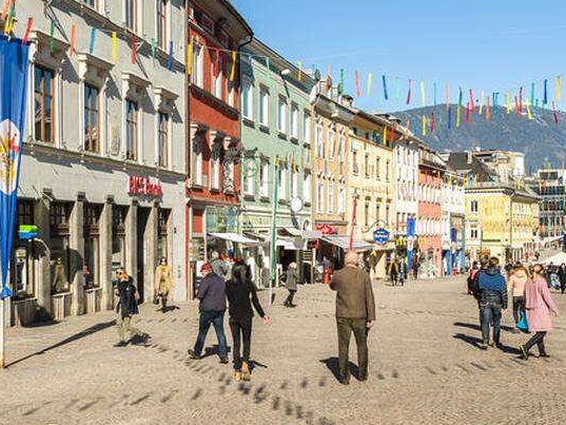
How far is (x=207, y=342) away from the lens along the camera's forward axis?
18175mm

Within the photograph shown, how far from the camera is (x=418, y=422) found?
9785 mm

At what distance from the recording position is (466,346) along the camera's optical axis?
1819 cm

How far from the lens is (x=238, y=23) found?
39.7 m

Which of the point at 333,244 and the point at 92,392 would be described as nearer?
the point at 92,392

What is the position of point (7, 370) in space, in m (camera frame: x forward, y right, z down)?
(13.61, -4.27, 2.45)

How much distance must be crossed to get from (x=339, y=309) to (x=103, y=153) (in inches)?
598

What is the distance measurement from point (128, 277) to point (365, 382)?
7132 mm

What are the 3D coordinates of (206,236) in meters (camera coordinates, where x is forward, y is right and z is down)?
(35.83, -3.10, 0.98)

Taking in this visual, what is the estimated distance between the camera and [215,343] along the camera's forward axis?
1800cm

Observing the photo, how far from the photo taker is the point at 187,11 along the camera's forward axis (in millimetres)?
33455

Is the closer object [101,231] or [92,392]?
[92,392]

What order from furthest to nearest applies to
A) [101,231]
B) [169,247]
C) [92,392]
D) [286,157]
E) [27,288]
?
[286,157]
[169,247]
[101,231]
[27,288]
[92,392]

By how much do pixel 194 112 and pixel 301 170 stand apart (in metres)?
17.9

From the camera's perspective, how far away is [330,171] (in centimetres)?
5828

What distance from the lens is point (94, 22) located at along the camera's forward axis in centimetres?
2531

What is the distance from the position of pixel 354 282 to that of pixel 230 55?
1149 inches

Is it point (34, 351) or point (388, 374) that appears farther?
point (34, 351)

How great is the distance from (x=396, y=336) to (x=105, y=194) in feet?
34.3

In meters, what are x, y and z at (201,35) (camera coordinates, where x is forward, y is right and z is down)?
(35.62, -3.23, -7.00)

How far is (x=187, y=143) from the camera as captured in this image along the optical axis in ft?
110

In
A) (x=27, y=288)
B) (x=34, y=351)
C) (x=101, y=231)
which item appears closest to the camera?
(x=34, y=351)

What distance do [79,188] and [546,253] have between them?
84.6ft
